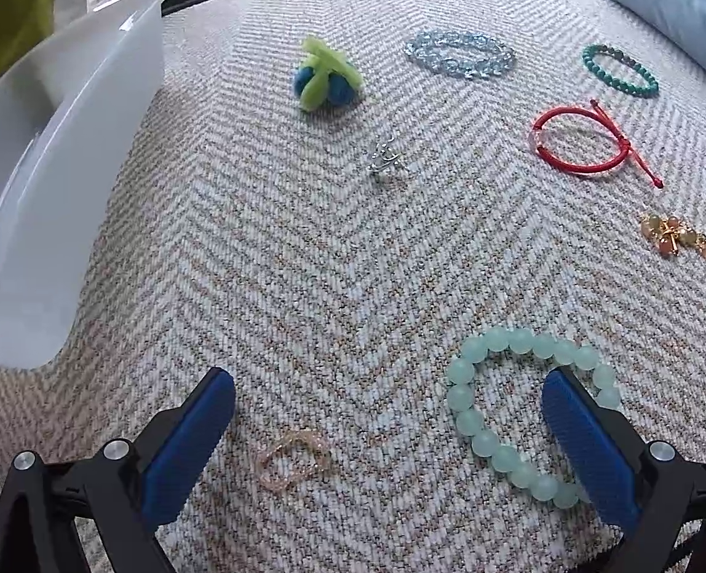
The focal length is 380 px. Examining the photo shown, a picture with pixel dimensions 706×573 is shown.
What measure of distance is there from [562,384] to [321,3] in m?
0.339

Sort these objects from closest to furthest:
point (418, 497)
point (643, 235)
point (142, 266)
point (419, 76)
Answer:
1. point (418, 497)
2. point (643, 235)
3. point (142, 266)
4. point (419, 76)

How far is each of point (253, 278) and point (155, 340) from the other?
0.048 m

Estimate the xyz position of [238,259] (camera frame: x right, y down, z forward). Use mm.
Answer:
(-46, -11, 148)

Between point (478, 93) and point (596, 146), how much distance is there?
0.230ft

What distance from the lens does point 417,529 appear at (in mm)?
95

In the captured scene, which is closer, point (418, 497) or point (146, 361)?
point (418, 497)

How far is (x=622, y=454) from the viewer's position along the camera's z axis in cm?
6.1

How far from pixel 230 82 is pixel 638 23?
39.0 cm

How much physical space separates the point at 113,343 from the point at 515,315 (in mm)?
160

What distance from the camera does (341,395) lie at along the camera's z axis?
0.117 m

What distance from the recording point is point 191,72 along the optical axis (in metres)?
0.234

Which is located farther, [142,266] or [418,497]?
[142,266]

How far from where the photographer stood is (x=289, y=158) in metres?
0.170

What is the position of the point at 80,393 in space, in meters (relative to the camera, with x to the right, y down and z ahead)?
(-0.119, 0.047, 0.128)

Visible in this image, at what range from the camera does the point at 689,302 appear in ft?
0.360

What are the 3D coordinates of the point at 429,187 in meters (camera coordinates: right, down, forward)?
(0.032, -0.041, 0.151)

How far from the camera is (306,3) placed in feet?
0.886

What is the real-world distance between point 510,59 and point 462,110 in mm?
70

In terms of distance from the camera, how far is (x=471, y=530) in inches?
3.63

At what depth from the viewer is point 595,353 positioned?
10.7cm

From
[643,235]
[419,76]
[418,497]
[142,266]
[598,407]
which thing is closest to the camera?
[598,407]
